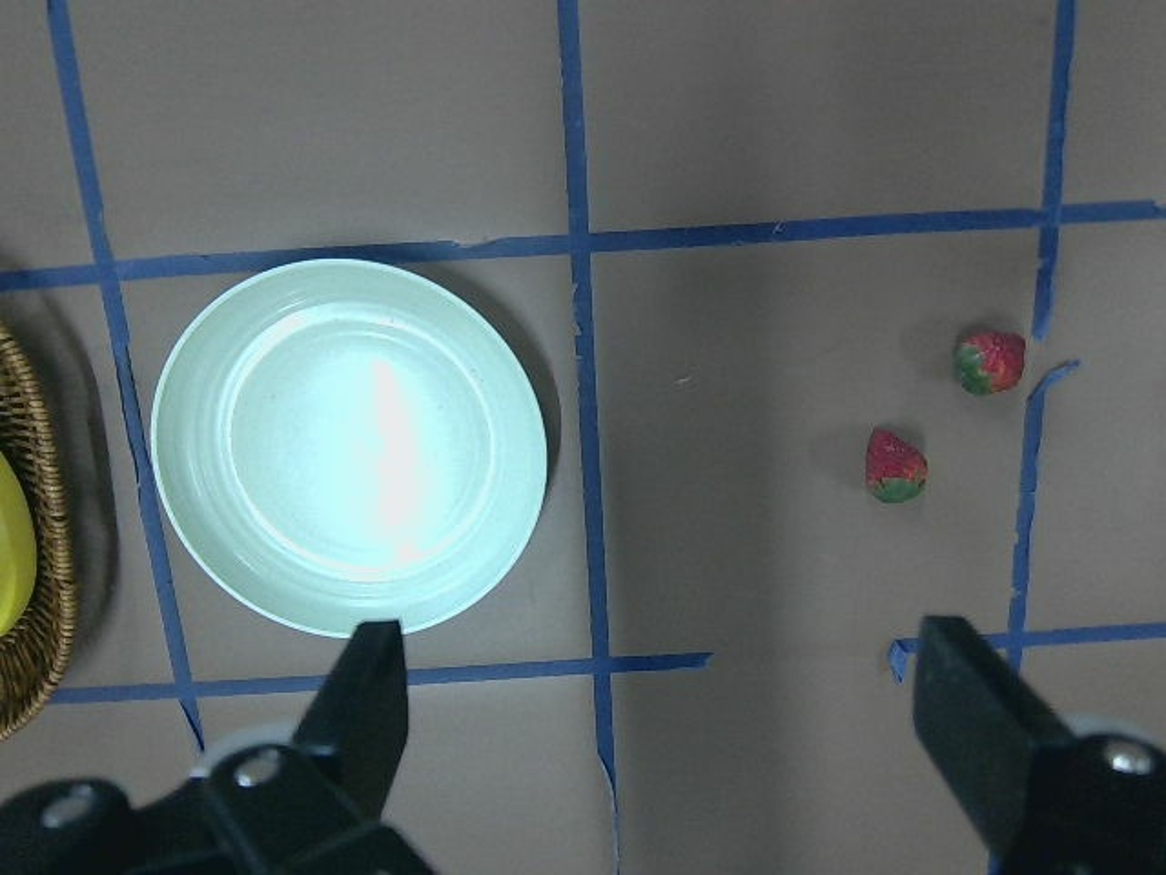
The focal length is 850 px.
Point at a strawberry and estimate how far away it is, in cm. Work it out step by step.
Pixel: (897, 465)
Edge pixels: (896, 436), (896, 502)
Apparent size = 502 − 436 = 66 px
Physical size ≈ 3.4 cm
Distance = focal length × physical size / apparent size = 850 × 3.4 / 66 = 43.8 cm
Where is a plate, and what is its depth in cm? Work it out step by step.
Pixel: (350, 438)
Edge pixels: (152, 447), (545, 447)
Apparent size = 545 − 152 = 393 px
Physical size ≈ 19.8 cm
Distance = focal length × physical size / apparent size = 850 × 19.8 / 393 = 42.8 cm
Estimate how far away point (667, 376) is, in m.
0.45
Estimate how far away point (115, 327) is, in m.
0.43
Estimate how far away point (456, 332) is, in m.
0.43
